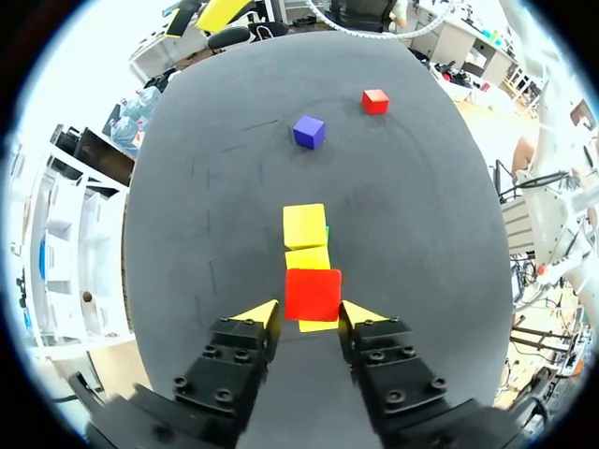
check: width of the red cube near (x=314, y=295) < 50 millimetres?
A) Yes
B) No

A

Please give distance of the yellow cube near (x=309, y=258) from the red cube near (x=314, y=295).
A) 23 millimetres
B) 36 millimetres

B

closer one? the yellow cube near (x=309, y=258) / the red cube near (x=314, y=295)
A) the yellow cube
B) the red cube

B

